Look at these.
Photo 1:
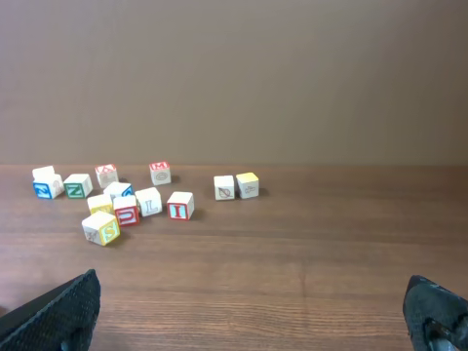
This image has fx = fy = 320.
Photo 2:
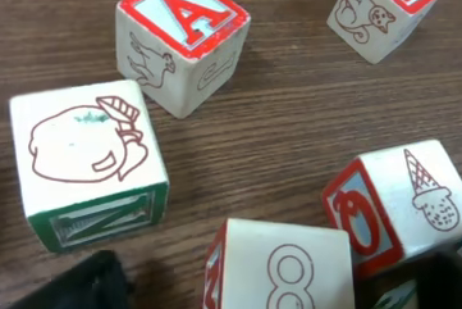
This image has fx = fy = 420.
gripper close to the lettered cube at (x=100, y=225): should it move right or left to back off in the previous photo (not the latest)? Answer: Right.
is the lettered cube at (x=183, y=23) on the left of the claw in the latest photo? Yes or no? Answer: Yes.
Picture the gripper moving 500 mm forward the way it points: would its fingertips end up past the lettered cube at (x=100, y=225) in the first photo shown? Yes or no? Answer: Yes.
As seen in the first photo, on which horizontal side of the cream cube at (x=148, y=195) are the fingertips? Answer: Right.
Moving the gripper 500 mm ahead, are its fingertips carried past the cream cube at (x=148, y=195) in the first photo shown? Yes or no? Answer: Yes.
